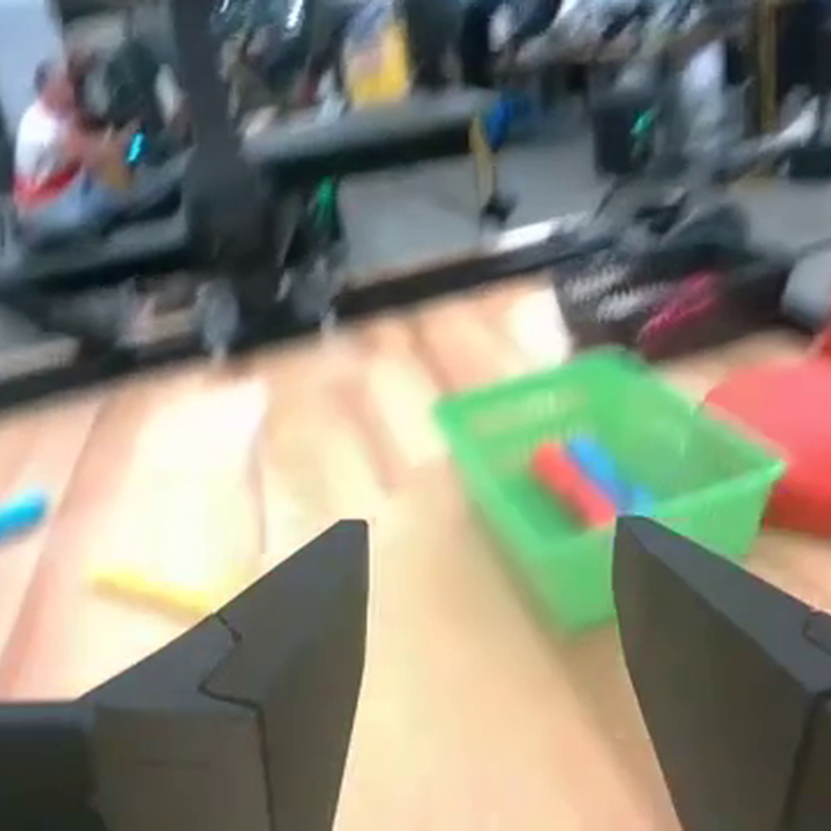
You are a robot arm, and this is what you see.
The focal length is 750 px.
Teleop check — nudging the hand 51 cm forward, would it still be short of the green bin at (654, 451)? no
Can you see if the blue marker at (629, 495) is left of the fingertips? no
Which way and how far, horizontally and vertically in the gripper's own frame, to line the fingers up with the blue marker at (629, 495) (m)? right 0.090 m, down 0.108 m
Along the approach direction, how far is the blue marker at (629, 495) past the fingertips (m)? 0.237 m
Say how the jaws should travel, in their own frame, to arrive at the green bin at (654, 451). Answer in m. right 0.108 m, down 0.095 m, forward 0.262 m
